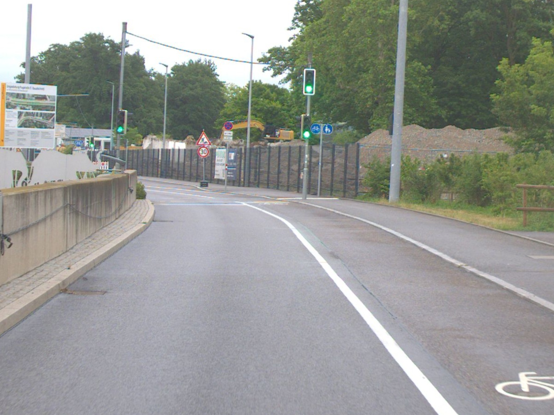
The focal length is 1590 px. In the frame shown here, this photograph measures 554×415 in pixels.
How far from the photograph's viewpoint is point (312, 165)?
7152 cm

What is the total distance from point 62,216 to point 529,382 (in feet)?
35.9

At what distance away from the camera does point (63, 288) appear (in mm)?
17090

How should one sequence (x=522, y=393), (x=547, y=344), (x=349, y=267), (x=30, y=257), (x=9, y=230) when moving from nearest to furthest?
(x=522, y=393), (x=547, y=344), (x=9, y=230), (x=30, y=257), (x=349, y=267)

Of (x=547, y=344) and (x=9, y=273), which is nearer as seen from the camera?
(x=547, y=344)

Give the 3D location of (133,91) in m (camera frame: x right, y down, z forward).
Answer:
(-5.35, -4.28, 59.08)

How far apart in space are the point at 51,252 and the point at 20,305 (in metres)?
5.00

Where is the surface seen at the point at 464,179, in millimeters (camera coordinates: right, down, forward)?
(5925, -886, 50269)

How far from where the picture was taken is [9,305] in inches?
573

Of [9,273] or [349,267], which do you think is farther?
[349,267]

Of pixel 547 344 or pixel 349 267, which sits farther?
pixel 349 267

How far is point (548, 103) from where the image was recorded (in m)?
57.2

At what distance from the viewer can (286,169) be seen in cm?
7800

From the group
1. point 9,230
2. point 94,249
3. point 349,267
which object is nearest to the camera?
point 9,230

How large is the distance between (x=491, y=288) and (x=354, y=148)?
43973 mm

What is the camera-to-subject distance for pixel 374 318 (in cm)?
1522

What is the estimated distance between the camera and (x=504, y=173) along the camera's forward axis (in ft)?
147

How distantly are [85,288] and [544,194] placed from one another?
24834mm

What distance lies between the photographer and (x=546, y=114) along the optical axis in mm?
59830

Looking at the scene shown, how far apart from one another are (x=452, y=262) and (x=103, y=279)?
5.95 meters

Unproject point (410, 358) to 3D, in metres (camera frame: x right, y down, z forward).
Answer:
(1.03, 1.15, 12.29)

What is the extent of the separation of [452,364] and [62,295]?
6.18 metres

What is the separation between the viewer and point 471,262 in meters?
22.6
